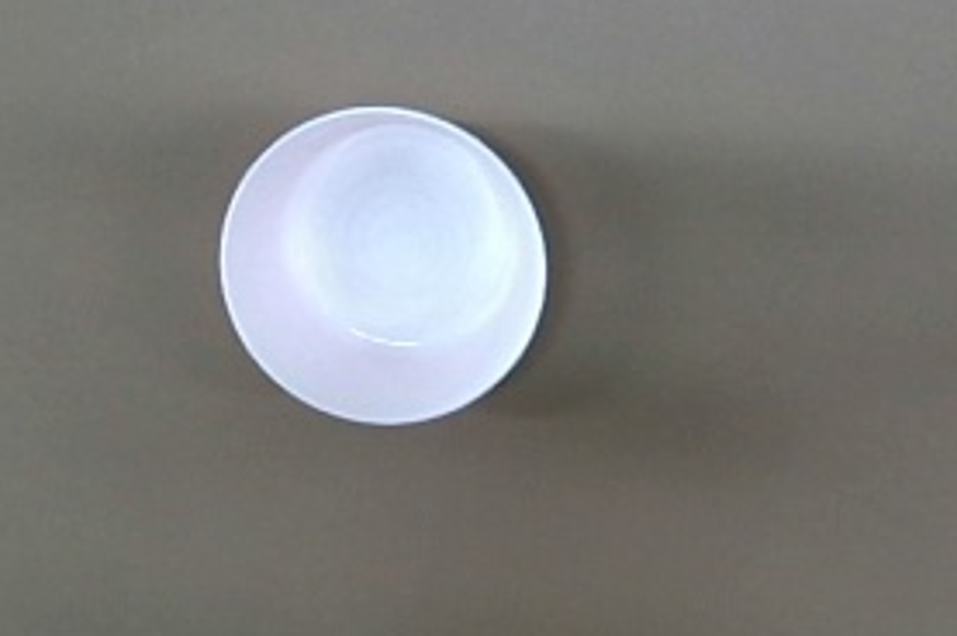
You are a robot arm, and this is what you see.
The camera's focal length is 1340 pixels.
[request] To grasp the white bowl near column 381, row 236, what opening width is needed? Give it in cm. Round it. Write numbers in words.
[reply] twelve centimetres
